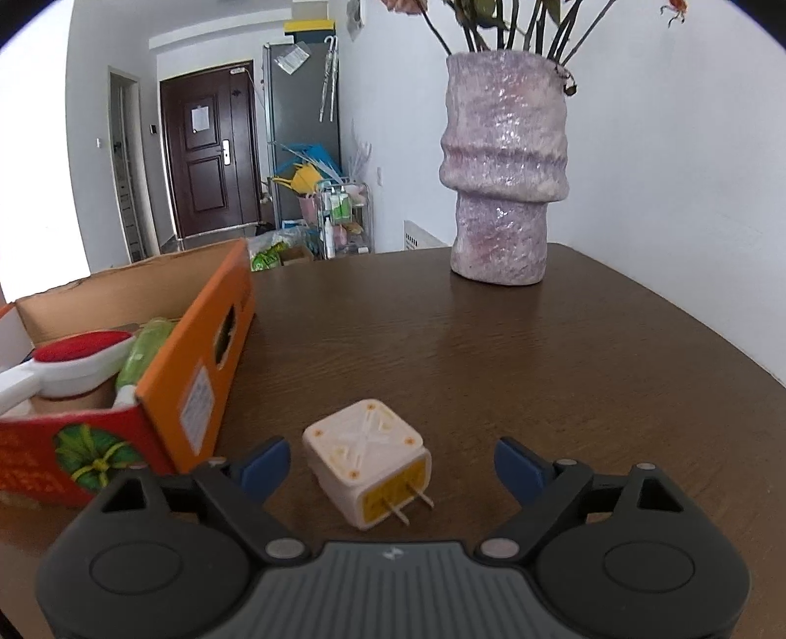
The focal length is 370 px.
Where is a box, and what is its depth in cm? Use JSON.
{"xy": [197, 378], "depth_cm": 16.2}
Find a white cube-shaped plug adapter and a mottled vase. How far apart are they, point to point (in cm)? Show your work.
White cube-shaped plug adapter: at (369, 460), depth ~ 13.7 cm
Mottled vase: at (503, 140), depth ~ 27.3 cm
Offset in the image plane ~ 25.3 cm
Depth offset = 27.3 - 13.7 = 13.6 cm
Total distance = sqrt(offset in the image plane**2 + depth offset**2) = sqrt(25.3**2 + 13.6**2) = 28.7 cm
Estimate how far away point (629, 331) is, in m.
0.283
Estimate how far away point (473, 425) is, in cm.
19.7
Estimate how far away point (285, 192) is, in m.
2.490
